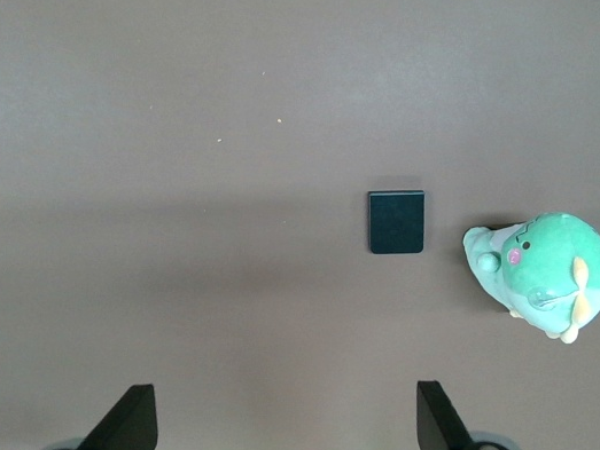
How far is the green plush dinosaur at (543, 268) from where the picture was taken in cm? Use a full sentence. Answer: The green plush dinosaur at (543, 268) sits 42.0 cm from the camera.
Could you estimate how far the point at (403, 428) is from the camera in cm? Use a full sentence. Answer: The estimated depth of the point at (403, 428) from the camera is 64.7 cm.
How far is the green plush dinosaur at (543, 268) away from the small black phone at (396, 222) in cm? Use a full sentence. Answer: A string stretched from the green plush dinosaur at (543, 268) to the small black phone at (396, 222) would measure 20.1 cm.
